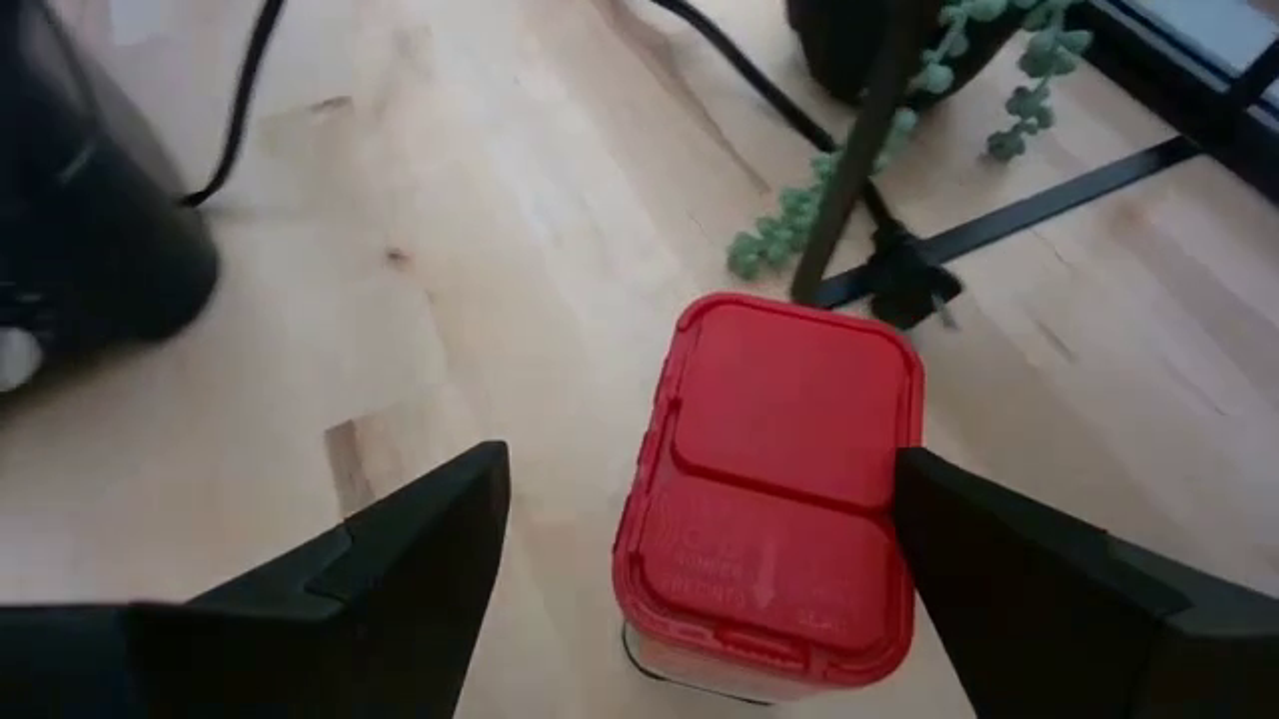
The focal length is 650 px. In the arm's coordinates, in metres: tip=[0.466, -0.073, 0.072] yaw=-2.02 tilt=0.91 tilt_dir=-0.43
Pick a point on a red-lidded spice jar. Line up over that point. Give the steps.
Red-lidded spice jar: at (770, 480)
Spot straight below the gripper: (705, 473)
Gap right in the image ~ 0.010 m
Gap up in the image ~ -0.004 m
Image right, in the arm's axes = (cos(yaw), sin(yaw)) = (cos(-2.02), sin(-2.02)) = (-0.434, -0.901)
Image up, in the arm's axes = (-sin(yaw), cos(yaw)) = (0.901, -0.434)
Move = gap right * image right + gap up * image up = 0.010 * (-0.434, -0.901) + (-0.004) * (0.901, -0.434) = (-0.008, -0.007) m
New position = tip + move = (0.466, -0.073) + (-0.008, -0.007) = (0.458, -0.080) m
Length of the move = sqrt((-0.008)**2 + (-0.007)**2) = 0.011 m
Lined up before moving (within 0.02 m)? 0.011 < 0.02, so yes
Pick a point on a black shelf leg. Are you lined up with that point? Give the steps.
Black shelf leg: at (860, 182)
Spot straight below the gripper: (705, 473)
Gap right in the image ~ 0.047 m
Gap up in the image ~ 0.089 m
Image right, in the arm's axes = (cos(yaw), sin(yaw)) = (cos(-2.02), sin(-2.02)) = (-0.434, -0.901)
Image up, in the arm's axes = (-sin(yaw), cos(yaw)) = (0.901, -0.434)
Move = gap right * image right + gap up * image up = 0.047 * (-0.434, -0.901) + 0.089 * (0.901, -0.434) = (0.060, -0.081) m
New position = tip + move = (0.466, -0.073) + (0.060, -0.081) = (0.526, -0.154) m
Length of the move = sqrt(0.060**2 + (-0.081)**2) = 0.101 m
Lined up (within 0.02 m)? 0.101 >= 0.02, so no
